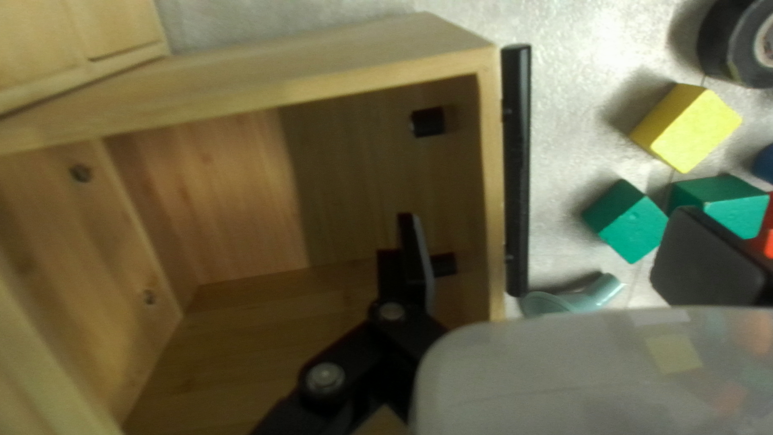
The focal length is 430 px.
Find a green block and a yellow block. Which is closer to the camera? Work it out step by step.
Green block: at (624, 216), depth ≈ 27.5 cm
Yellow block: at (691, 121), depth ≈ 23.9 cm
Comparison: 23.9 < 27.5
Answer: yellow block
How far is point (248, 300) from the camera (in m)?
0.281
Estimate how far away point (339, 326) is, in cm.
24.8
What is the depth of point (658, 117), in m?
0.257
